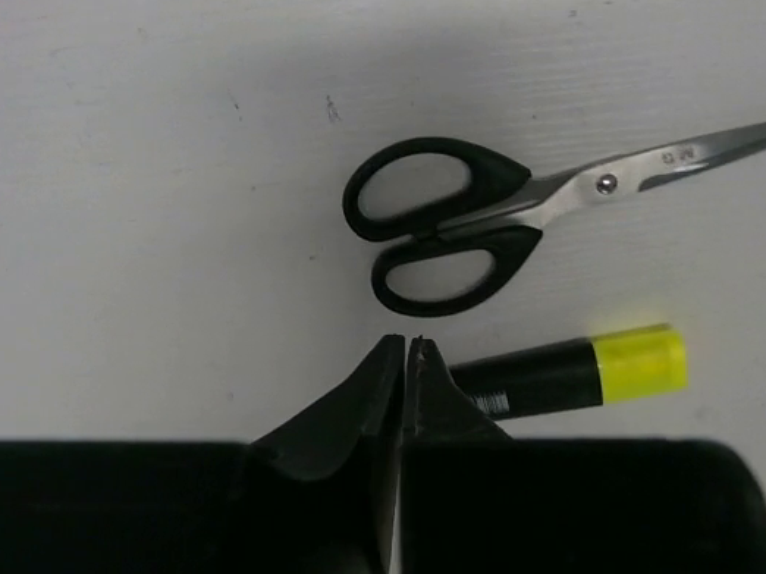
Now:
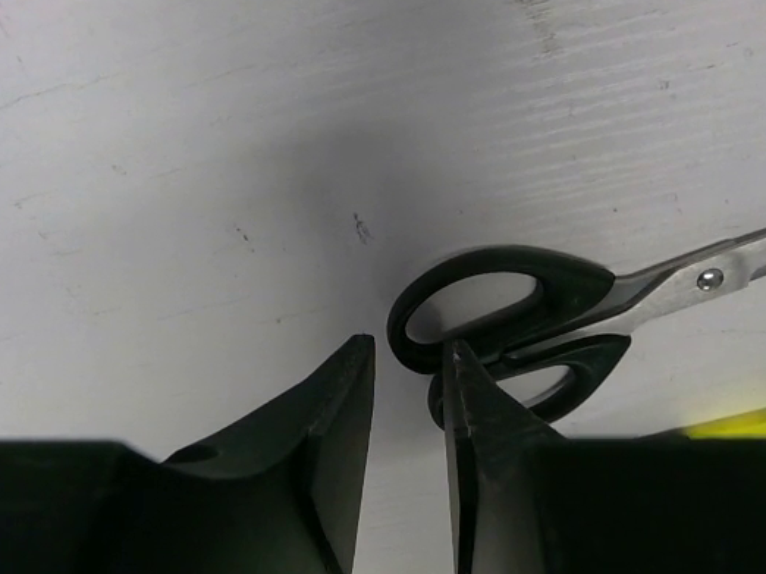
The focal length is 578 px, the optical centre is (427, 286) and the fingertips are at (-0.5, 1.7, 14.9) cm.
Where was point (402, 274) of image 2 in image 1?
[360, 152]
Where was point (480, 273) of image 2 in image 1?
[420, 153]
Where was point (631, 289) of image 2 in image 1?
[543, 186]
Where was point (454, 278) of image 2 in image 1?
[398, 155]
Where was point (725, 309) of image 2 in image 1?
[620, 215]
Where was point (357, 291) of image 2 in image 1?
[323, 163]
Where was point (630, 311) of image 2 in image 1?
[541, 206]
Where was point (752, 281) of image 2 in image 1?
[640, 191]
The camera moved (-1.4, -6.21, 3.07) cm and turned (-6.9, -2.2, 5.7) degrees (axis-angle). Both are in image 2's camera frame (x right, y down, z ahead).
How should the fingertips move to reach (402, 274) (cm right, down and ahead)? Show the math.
Same point in image 1: (360, 152)
Lens distortion: small
With the camera's turn undone = (360, 152) rotated by (6.9, 2.2, -5.7) degrees = (364, 84)
Parallax in y = 84 − 274 = -190 px
Pixels from centre = 84 − 286 = -202 px
Depth = (focal length × move down − pixels from centre × move ahead) / parallax = (578 × (-6.21) − (-202) × 3.07) / (-190) = (-3589.38 − (-620.14)) / (-190) = -2969.24 / (-190) = 15.6 cm
Right of the camera = (x − centre x) × depth / focal length = (402 − 427) × 15.6 / 578 = -0.7 cm
Down from the camera = (y − centre y) × depth / focal length = (274 − 286) × 15.6 / 578 = -0.3 cm
From the fingertips = (right, down, depth) − fingertips = (-0.7, -0.3, 15.6) − (-0.5, 1.7, 14.9) = (-0.2, -2.0, 0.7) cm
Between the fingers? no
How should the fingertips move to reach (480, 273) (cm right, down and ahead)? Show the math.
Same point in image 1: (420, 153)
Lens distortion: small
With the camera's turn undone = (420, 153) rotated by (6.9, 2.2, -5.7) degrees = (425, 78)
Parallax in y = 78 − 273 = -195 px
Pixels from centre = 78 − 286 = -208 px
Depth = (focal length × move down − pixels from centre × move ahead) / parallax = (578 × (-6.21) − (-208) × 3.07) / (-195) = (-3589.38 − (-638.56)) / (-195) = -2950.82 / (-195) = 15.1 cm
Right of the camera = (x − centre x) × depth / focal length = (480 − 427) × 15.1 / 578 = 1.4 cm
Down from the camera = (y − centre y) × depth / focal length = (273 − 286) × 15.1 / 578 = -0.3 cm
From the fingertips = (right, down, depth) − fingertips = (1.4, -0.3, 15.1) − (-0.5, 1.7, 14.9) = (1.9, -2.0, 0.2) cm
Between the fingers? no
